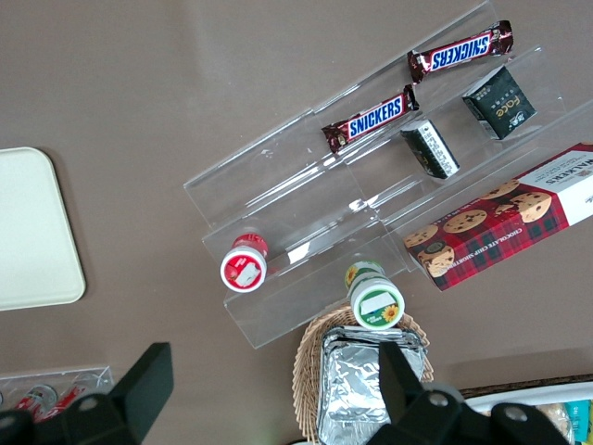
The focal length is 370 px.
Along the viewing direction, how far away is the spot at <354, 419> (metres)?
0.582 metres

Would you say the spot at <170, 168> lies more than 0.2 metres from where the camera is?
yes

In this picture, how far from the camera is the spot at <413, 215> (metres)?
0.574 metres

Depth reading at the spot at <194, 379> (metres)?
0.657 metres

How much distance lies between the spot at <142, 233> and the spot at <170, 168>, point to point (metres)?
0.116 metres

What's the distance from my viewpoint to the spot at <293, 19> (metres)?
0.523 metres

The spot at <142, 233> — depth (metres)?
0.590 metres

